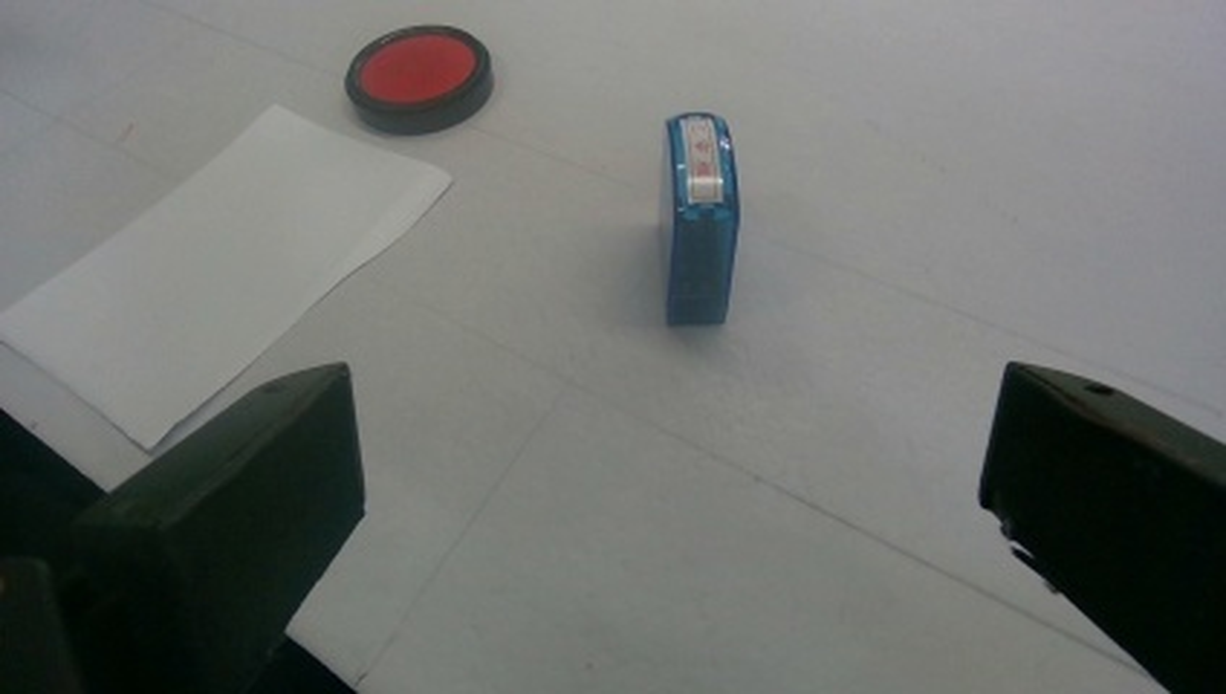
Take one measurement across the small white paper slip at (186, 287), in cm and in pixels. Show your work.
Real span: about 14.8 cm
Opposite edges: (70, 386), (360, 142)
Span in the image = sqrt((360 - 70)^2 + (386 - 142)^2) = 379 px
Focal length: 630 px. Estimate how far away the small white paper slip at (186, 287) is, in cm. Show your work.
Distance from the camera = focal length * real span / span in the image = 630 * 14.8 / 379 = 24.6 cm
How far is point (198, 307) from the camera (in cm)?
24.2
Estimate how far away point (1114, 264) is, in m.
0.231
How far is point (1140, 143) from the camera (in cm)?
26.4
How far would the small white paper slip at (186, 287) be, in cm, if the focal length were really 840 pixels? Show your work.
Distance from the camera = focal length * real span / span in the image = 840 * 14.8 / 379 = 32.8 cm
